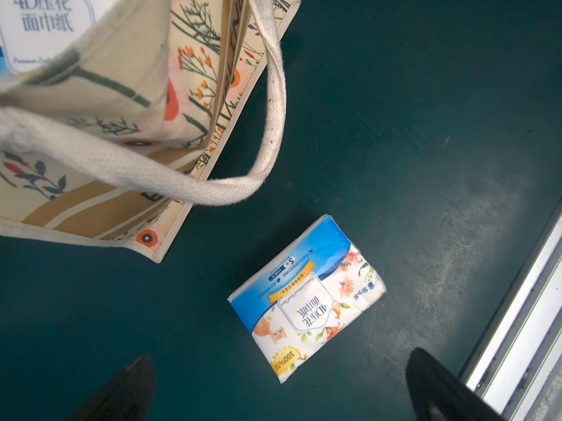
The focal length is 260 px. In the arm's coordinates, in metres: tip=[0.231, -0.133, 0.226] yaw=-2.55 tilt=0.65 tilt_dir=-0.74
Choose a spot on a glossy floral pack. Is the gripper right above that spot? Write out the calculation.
Glossy floral pack: at (316, 287)
Where the gripper would land: (306, 287)
Error right in the picture ≈ 0.009 m
Error up in the picture ≈ 0.001 m
Picture right, in the arm's axes = (cos(yaw), sin(yaw)) = (cos(-2.55), sin(-2.55)) = (-0.830, -0.558)
Picture up, in the arm's axes = (-sin(yaw), cos(yaw)) = (0.558, -0.830)
Move = error right · picture right + error up · picture up = 0.009 · (-0.830, -0.558) + 0.001 · (0.558, -0.830) = (-0.007, -0.006) m
New position = tip + move = (0.231, -0.133) + (-0.007, -0.006) = (0.224, -0.139) m
Length of the move = √((-0.007)² + (-0.006)²) = 0.009 m
Lined up (within 0.02 m)? 0.009 < 0.02, so yes
